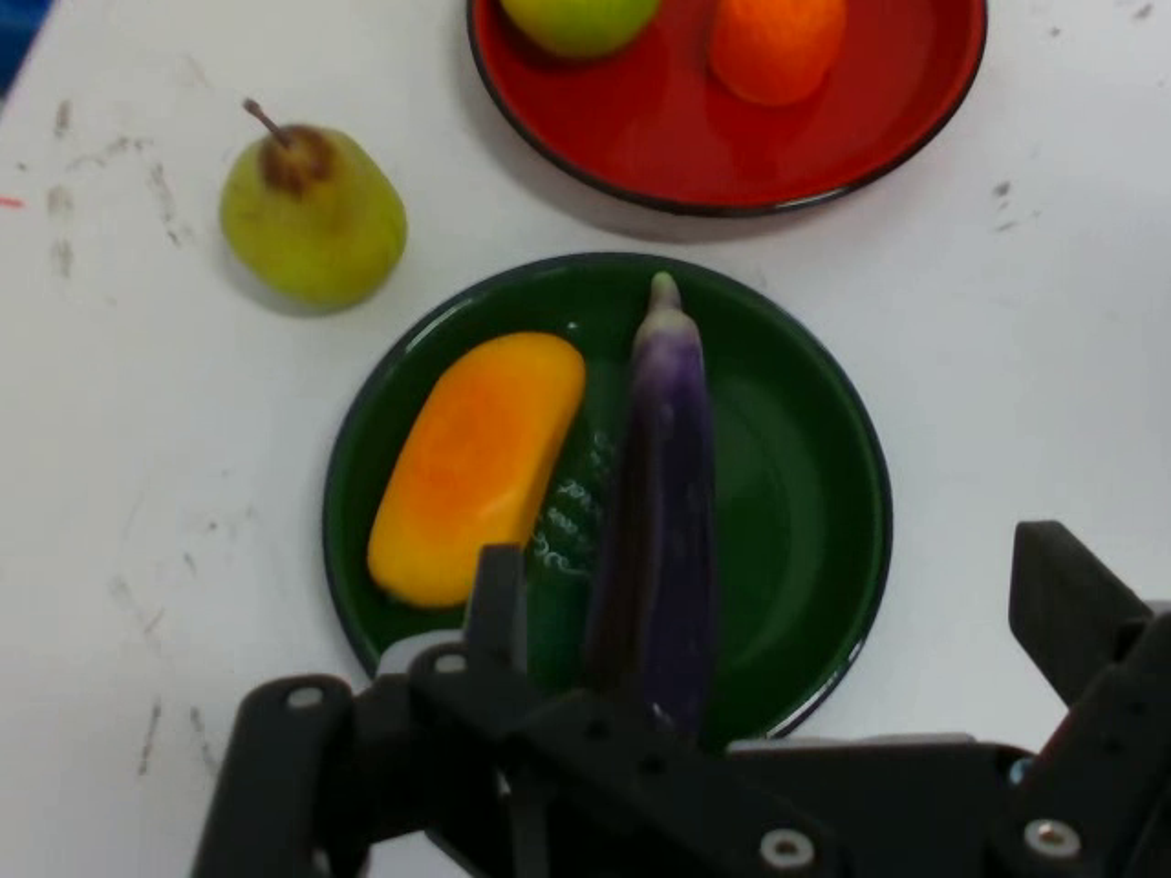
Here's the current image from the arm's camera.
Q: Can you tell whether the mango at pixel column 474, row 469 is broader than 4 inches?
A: no
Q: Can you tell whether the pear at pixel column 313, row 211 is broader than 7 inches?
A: no
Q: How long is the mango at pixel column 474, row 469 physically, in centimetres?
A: about 11.8 centimetres
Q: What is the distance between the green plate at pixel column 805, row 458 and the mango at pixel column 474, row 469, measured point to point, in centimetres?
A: about 13.9 centimetres
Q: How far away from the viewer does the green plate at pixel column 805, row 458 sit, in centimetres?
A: about 45.9 centimetres
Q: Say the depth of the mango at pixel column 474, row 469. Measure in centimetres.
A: about 42.0 centimetres
